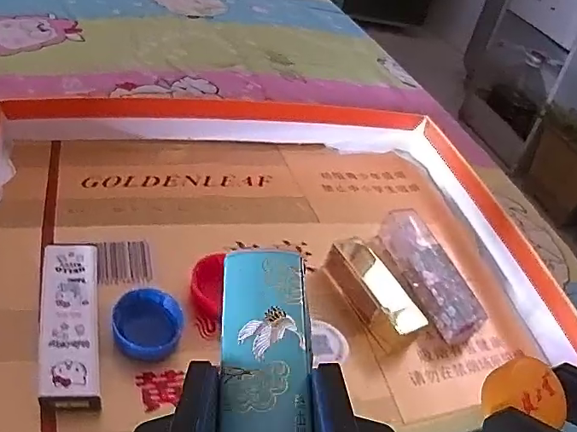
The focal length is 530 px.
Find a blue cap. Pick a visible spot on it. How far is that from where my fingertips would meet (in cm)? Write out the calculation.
Where the fingertips would meet: pixel (267, 378), depth ≈ 13.1 cm
Blue cap: pixel (148, 317), depth ≈ 22.1 cm
Forward = object depth - fingertip depth = 22.1 - 13.1 = 9.0 cm
Right of the fingertips ≈ -5.1 cm
Down from the fingertips ≈ -0.2 cm
Distance = √(forward² + right² + down²) = √(9.0² + (-5.1)² + (-0.2)²) = 10.3 cm
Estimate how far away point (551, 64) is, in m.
1.345
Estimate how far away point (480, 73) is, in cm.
160.2
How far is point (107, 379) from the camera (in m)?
0.201
